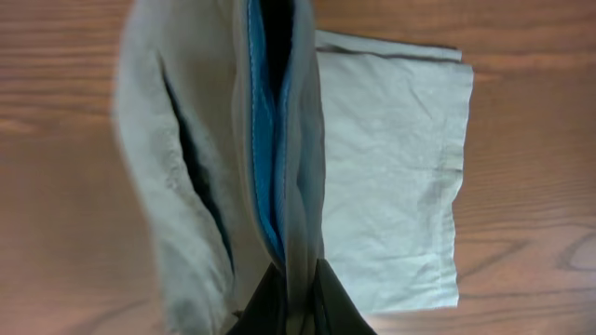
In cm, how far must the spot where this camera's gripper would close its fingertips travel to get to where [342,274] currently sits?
24.3

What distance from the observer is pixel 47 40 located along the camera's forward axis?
0.27 m

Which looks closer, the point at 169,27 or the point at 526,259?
the point at 169,27

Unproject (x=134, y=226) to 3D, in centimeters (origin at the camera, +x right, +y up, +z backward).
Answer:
(-16.5, -5.8, -29.8)

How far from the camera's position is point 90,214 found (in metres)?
0.29

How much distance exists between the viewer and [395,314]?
33.3 cm

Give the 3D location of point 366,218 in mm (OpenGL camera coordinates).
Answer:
(68, -52, -314)

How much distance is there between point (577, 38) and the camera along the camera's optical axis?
304 mm

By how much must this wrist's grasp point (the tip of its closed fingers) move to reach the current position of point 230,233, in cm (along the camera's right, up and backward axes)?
(-6.8, -3.0, -20.3)

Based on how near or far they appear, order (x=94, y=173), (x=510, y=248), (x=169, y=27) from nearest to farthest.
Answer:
(x=169, y=27), (x=94, y=173), (x=510, y=248)

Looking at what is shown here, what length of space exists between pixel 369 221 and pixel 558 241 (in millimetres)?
220

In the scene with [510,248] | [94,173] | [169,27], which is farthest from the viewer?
[510,248]

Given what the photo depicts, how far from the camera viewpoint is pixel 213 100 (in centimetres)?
27.8

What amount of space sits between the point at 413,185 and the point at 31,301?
40.4 cm

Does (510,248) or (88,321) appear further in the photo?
(510,248)

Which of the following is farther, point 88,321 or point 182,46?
point 88,321

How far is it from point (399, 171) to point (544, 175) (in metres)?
0.16

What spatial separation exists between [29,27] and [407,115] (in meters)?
0.36

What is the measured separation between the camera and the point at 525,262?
1.103 feet

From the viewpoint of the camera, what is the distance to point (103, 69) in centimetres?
27.6

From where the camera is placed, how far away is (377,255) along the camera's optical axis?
321 millimetres

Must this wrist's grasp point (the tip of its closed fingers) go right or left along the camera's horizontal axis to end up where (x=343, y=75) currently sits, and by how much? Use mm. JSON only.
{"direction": "right", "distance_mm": 42}

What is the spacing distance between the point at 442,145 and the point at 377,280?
0.519 ft

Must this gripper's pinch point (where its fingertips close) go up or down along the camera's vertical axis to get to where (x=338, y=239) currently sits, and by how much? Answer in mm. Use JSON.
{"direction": "down", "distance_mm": 41}

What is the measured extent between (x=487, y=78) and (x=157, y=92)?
323 mm

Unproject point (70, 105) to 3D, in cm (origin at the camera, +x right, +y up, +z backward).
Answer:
(-21.4, 5.8, -27.8)

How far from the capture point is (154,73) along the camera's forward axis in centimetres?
27.5
